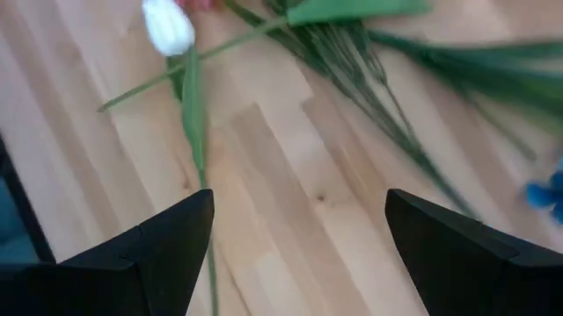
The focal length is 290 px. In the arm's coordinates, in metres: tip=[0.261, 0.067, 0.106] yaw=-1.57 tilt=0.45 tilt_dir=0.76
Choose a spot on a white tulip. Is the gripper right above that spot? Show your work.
White tulip: at (169, 25)
Going straight down, the gripper lands at: (347, 176)
Error right in the image: about -0.136 m
Error up in the image: about 0.119 m
Image right, in the arm's axes = (cos(yaw), sin(yaw)) = (cos(-1.57), sin(-1.57)) = (0.001, -1.000)
Image up, in the arm's axes = (-sin(yaw), cos(yaw)) = (1.000, 0.001)
Move = error right * image right + error up * image up = -0.136 * (0.001, -1.000) + 0.119 * (1.000, 0.001) = (0.119, 0.136) m
Target = tip + move = (0.261, 0.067) + (0.119, 0.136) = (0.380, 0.203) m
Length of the move = sqrt(0.119^2 + 0.136^2) = 0.181 m
Lined up (within 0.02 m)? 0.181 >= 0.02, so no
